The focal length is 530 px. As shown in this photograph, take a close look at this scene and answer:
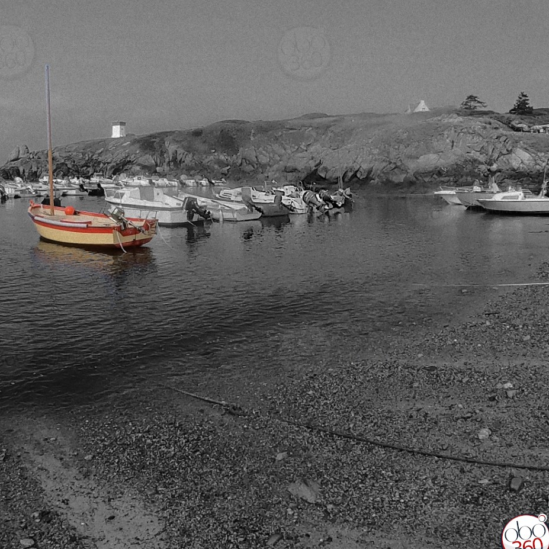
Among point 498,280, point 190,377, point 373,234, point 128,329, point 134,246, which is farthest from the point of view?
point 373,234

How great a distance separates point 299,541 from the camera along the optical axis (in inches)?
289

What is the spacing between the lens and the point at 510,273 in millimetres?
27150

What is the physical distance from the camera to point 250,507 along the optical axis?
8.15m

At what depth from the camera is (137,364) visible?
14.9m

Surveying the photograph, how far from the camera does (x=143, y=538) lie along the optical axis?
7498 millimetres

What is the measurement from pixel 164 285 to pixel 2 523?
17.2m

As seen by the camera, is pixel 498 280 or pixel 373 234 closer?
pixel 498 280

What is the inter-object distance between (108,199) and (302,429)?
159 feet

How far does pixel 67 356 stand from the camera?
50.4 feet

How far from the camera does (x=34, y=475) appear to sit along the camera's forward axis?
9218 millimetres

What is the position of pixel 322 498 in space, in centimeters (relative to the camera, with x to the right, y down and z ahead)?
(75, 350, 831)

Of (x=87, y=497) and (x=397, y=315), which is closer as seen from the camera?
(x=87, y=497)

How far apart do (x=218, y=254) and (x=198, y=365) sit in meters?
19.0

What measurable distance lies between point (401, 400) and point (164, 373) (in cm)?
627

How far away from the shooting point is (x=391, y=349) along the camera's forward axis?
1579 centimetres

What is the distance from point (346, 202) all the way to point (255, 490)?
62.5m

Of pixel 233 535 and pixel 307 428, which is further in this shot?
pixel 307 428

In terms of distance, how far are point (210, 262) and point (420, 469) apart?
22.9 m

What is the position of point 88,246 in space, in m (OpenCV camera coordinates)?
(-11.68, -1.75, 33.18)

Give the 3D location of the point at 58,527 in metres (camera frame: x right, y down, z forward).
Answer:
(-3.18, 3.74, 7.76)

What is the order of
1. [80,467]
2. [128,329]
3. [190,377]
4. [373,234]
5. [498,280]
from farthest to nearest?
1. [373,234]
2. [498,280]
3. [128,329]
4. [190,377]
5. [80,467]

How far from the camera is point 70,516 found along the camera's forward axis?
804 centimetres
